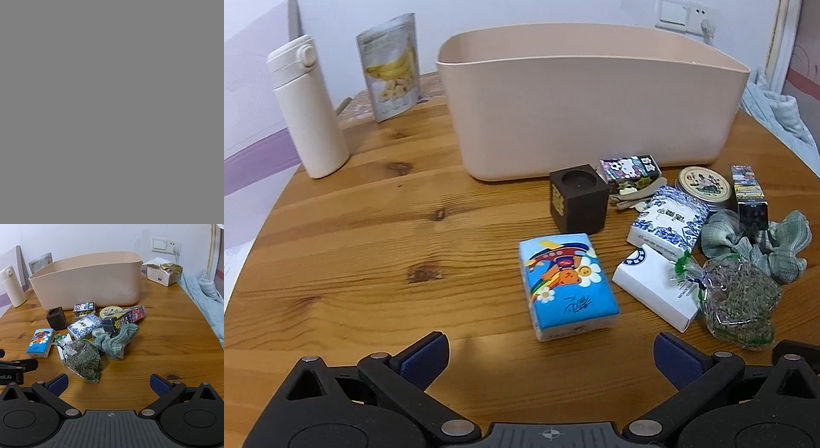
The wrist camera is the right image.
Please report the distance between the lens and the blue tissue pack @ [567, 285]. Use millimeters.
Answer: Roughly 189 millimeters.
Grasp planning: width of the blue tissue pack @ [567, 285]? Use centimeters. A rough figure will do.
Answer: 5 centimeters wide.
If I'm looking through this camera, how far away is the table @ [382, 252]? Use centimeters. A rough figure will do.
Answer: 23 centimeters or so.
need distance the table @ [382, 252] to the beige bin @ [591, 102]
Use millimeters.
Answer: My estimate is 209 millimeters.
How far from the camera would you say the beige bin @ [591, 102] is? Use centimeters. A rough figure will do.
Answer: Maybe 24 centimeters.
